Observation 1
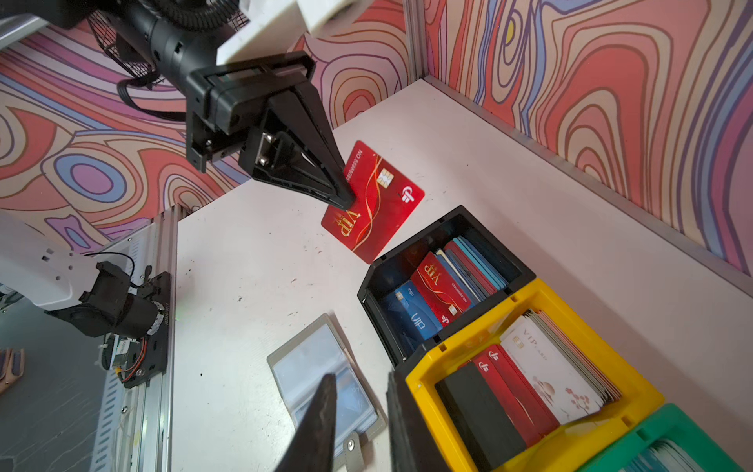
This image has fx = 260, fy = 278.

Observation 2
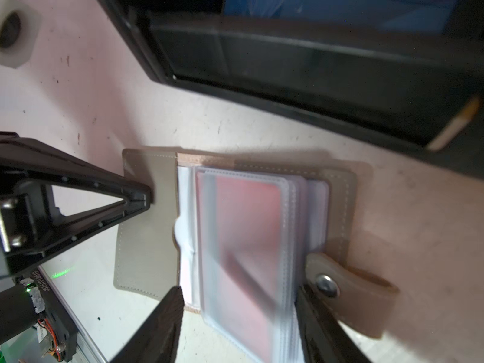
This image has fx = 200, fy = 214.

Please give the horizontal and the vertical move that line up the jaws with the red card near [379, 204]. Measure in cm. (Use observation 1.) 1.0 cm to the right; 2.1 cm up
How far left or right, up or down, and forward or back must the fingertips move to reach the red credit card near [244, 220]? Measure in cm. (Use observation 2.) 0.1 cm to the right; 2.7 cm up; 1.9 cm forward
